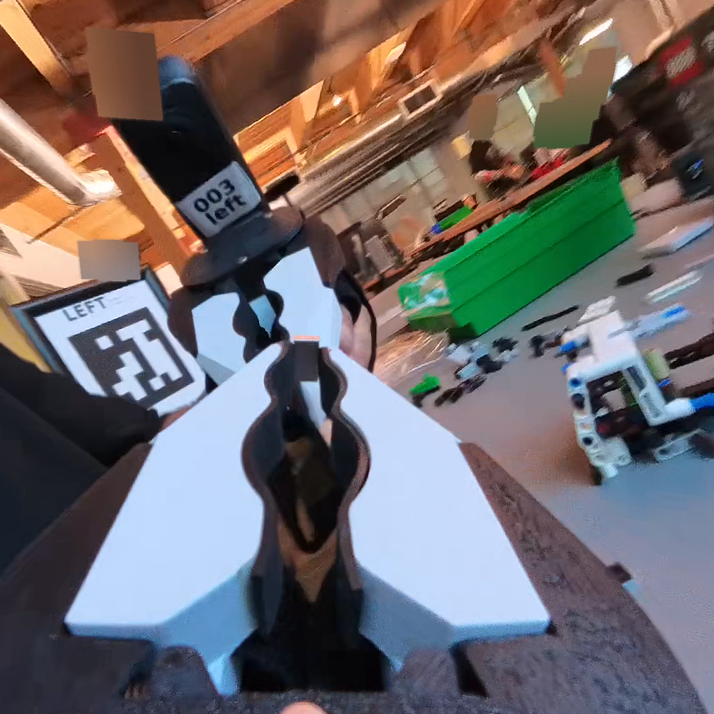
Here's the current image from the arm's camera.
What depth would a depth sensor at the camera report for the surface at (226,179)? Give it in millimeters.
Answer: 254
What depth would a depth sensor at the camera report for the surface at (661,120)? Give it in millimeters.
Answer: 1698
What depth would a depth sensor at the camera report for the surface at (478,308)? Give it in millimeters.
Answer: 676
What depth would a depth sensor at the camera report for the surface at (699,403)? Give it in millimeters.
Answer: 232
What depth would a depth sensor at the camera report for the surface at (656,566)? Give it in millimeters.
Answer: 197
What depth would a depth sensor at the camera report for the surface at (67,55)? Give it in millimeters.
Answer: 3637
